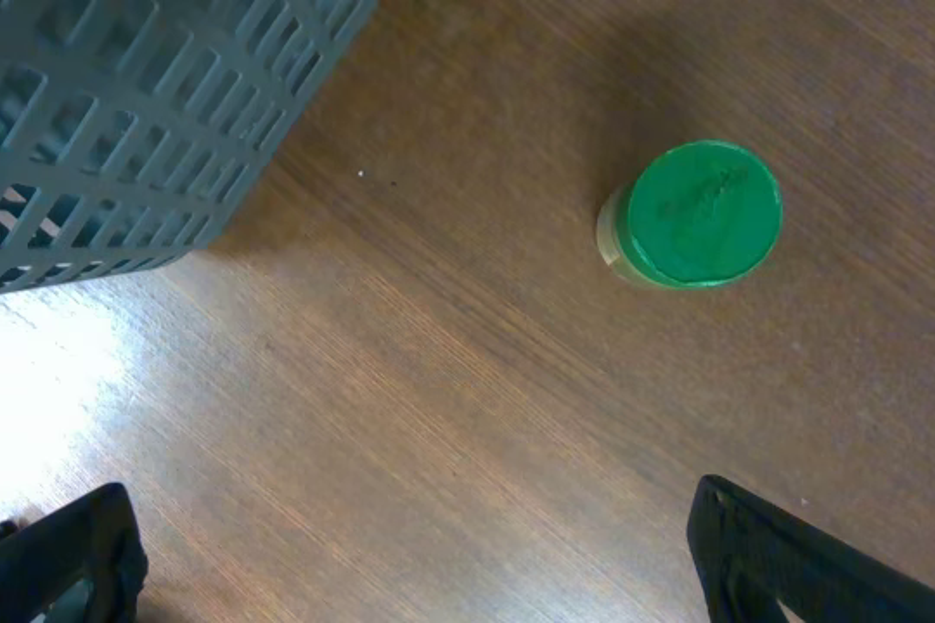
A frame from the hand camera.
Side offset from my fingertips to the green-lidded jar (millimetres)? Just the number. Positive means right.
+121

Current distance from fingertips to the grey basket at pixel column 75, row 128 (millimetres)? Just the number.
171

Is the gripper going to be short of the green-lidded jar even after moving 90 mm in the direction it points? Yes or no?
yes

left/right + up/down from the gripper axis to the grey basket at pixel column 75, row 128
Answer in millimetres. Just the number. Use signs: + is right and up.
(-112, +46)

